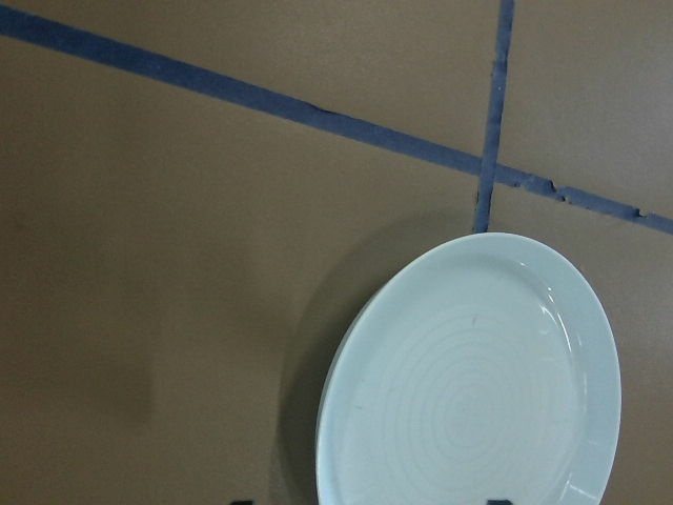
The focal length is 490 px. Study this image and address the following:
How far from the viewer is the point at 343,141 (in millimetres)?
219

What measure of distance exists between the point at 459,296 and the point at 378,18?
13.7cm

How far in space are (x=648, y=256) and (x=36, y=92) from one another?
0.346 m

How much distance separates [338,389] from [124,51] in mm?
156

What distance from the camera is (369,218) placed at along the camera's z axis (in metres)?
0.225

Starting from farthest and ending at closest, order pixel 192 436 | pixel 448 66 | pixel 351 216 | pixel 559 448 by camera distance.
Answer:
pixel 559 448
pixel 448 66
pixel 351 216
pixel 192 436

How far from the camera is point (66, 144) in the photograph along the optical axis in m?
0.171

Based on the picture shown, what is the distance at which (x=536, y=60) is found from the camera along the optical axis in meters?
0.271

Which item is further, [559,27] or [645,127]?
[645,127]

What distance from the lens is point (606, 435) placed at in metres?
0.278

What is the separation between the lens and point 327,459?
0.206m

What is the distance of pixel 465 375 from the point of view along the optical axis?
24.7 cm

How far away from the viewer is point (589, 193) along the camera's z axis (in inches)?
11.49

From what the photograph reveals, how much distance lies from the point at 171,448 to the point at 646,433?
0.300m

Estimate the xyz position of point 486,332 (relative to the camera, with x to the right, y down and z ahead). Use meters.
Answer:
(0.077, 0.040, 0.253)

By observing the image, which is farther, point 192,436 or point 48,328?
point 192,436

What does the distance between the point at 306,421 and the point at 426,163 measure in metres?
0.133

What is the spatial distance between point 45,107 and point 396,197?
14.5 centimetres

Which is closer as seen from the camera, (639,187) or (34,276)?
(34,276)

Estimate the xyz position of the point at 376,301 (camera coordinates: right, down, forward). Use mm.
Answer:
(17, 20, 209)

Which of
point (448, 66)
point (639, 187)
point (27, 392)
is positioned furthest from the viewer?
point (639, 187)

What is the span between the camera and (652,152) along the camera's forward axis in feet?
1.046

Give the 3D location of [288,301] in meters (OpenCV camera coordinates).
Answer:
(-0.021, 0.020, 0.208)
